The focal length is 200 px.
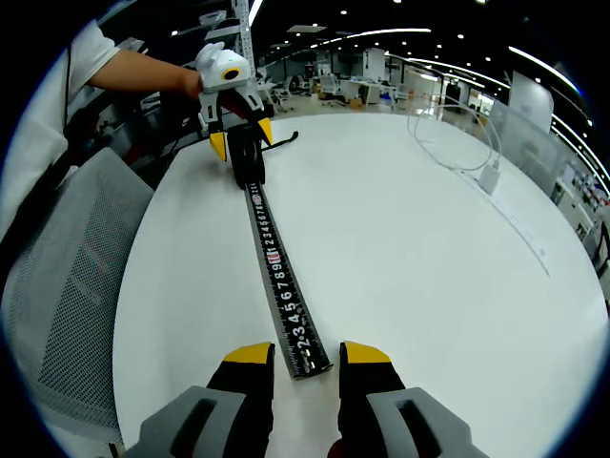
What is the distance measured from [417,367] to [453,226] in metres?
0.178

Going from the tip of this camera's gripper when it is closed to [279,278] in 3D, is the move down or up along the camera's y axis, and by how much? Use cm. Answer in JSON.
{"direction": "up", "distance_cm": 3.3}

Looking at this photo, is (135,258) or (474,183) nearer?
(135,258)

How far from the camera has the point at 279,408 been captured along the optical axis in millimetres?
101

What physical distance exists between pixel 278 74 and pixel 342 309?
571.4 centimetres

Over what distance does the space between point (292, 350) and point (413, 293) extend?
112mm

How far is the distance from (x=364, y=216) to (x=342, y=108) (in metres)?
4.135

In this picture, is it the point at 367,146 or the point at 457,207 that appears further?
the point at 367,146

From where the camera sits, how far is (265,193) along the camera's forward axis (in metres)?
0.261

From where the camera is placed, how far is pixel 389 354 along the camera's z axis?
124 mm

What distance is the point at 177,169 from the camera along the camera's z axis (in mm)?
367

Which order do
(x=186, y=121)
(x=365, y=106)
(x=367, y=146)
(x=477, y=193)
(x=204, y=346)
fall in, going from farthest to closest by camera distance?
1. (x=365, y=106)
2. (x=186, y=121)
3. (x=367, y=146)
4. (x=477, y=193)
5. (x=204, y=346)

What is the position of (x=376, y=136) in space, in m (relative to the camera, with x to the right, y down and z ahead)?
(0.161, -0.248, 0.405)

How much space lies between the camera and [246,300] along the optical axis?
16.0cm

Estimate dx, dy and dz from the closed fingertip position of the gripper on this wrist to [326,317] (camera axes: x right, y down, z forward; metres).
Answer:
(0.010, -0.005, 0.022)

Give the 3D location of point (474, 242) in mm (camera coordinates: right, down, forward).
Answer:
(206, 0, 187)

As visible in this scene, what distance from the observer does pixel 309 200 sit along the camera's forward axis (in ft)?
0.798

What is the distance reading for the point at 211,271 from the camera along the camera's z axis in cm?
18.0

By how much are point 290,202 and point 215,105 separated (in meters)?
0.214

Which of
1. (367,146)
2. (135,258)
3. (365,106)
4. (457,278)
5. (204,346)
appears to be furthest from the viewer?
(365,106)

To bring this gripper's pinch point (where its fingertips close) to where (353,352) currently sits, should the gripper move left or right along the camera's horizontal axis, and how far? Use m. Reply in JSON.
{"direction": "right", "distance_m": 0.019}

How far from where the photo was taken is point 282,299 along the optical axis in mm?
147

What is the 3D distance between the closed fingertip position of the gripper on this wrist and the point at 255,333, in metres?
0.047

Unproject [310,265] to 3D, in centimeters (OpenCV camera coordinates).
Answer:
(0.2, 2.0, 18.1)

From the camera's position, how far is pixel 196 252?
197 mm

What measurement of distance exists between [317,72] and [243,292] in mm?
5681

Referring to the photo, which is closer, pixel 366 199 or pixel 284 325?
pixel 284 325
